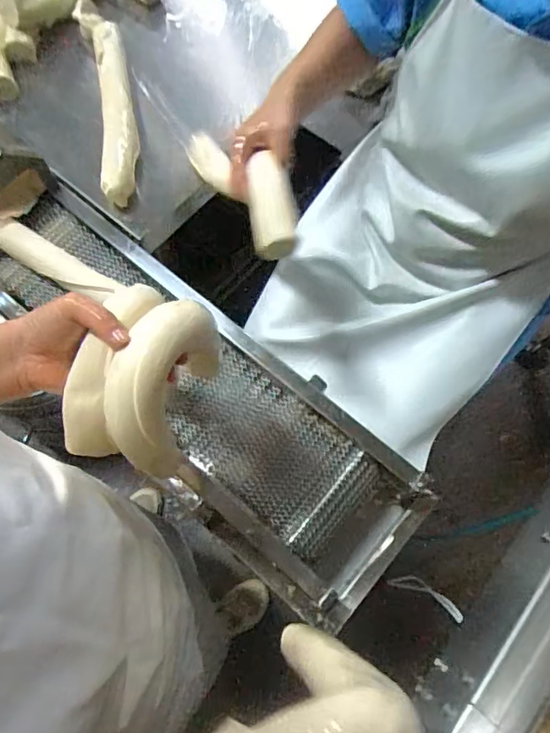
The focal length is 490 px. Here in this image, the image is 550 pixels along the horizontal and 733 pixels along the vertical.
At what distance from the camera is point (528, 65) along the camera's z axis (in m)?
0.535

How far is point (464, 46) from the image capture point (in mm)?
555

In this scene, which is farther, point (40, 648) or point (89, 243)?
point (89, 243)

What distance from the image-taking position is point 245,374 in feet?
2.246

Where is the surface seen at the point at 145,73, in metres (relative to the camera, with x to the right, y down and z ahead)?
(-0.231, -0.517, 0.890)

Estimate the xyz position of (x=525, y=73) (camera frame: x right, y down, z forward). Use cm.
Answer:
(25.8, -30.0, 53.9)

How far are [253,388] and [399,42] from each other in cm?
49.8

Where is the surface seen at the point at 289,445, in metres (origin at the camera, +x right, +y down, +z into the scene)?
(0.019, 0.109, 0.663)

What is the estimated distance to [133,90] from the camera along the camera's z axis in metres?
0.834

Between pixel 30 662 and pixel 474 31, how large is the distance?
25.99 inches

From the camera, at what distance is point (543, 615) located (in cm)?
55.5

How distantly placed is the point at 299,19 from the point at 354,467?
102.1 cm

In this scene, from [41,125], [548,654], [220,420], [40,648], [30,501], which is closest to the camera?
[40,648]

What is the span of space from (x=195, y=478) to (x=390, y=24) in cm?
63.3

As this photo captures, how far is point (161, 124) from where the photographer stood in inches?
32.83

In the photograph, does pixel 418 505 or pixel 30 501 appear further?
pixel 418 505

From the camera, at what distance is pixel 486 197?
26.25 inches

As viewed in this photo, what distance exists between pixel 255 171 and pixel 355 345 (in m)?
0.341

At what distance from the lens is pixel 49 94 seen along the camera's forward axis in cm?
87.1

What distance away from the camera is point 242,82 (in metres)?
1.041

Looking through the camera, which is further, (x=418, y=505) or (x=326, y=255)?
(x=326, y=255)

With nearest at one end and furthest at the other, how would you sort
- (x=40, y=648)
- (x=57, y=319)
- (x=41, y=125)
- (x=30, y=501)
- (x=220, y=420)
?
(x=40, y=648), (x=30, y=501), (x=57, y=319), (x=220, y=420), (x=41, y=125)

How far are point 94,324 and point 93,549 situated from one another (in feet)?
0.561
